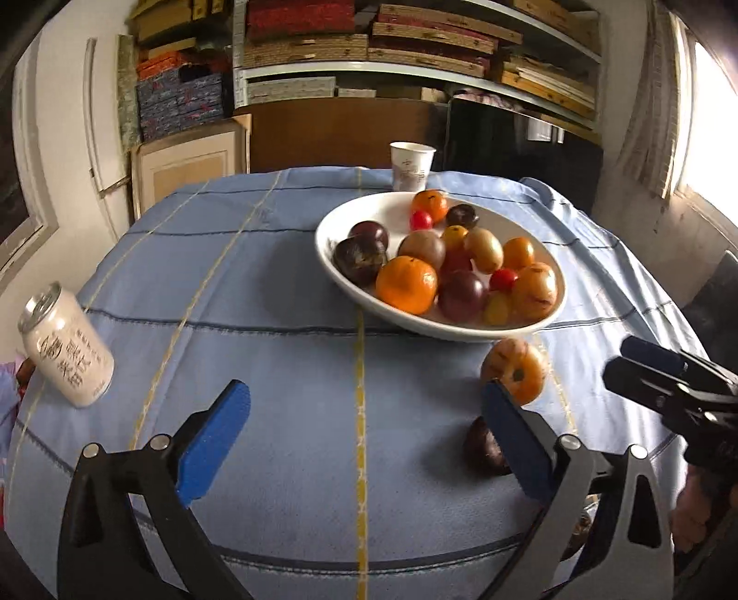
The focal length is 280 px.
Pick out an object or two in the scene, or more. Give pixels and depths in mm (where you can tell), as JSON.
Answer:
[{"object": "white drink can", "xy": [67, 346]}, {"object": "paper cup", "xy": [412, 172], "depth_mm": 416}, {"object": "white plate", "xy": [329, 222], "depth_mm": 286}, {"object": "dark purple fruit", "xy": [482, 448], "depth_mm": 129}, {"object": "tan fruit", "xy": [514, 369], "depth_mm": 159}]

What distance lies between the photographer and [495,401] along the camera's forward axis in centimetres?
9.9

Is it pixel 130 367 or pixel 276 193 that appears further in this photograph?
pixel 276 193

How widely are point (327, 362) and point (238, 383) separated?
98 mm

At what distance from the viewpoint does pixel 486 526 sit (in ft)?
0.369

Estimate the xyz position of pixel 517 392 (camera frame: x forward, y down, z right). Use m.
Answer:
(0.158, 0.056, 0.098)

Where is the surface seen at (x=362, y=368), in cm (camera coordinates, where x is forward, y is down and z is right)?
(19.6, 4.5, -0.2)

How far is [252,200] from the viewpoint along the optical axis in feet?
1.379

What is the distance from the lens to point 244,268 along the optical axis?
276 millimetres

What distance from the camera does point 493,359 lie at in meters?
0.167

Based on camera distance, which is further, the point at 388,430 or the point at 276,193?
the point at 276,193

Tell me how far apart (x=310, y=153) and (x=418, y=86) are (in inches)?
23.82

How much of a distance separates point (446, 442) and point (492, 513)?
56 mm

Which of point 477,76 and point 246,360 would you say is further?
point 477,76

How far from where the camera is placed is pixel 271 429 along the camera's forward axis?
157mm

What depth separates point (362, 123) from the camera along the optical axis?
3.468 ft

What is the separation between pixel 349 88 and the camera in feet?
3.387

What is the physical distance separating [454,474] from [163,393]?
0.205 meters
